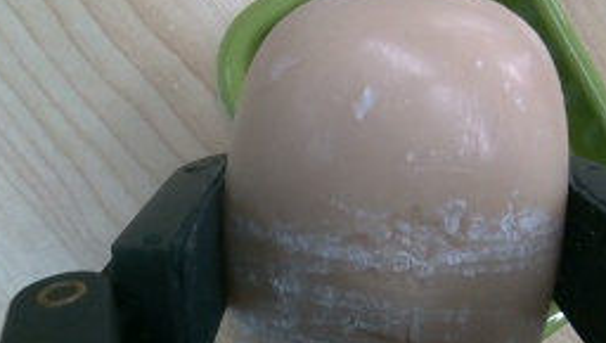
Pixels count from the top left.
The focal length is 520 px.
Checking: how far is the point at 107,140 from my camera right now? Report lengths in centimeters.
17 cm.
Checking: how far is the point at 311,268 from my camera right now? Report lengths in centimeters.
8 cm.
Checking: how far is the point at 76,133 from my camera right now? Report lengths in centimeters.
17 cm.
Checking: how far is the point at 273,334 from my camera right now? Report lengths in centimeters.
8 cm.
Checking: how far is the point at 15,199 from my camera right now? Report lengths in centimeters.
18 cm.
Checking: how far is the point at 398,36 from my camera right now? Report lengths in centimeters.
7 cm.
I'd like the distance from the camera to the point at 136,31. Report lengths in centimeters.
17 cm.
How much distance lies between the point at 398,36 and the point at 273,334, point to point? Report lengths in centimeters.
5 cm.
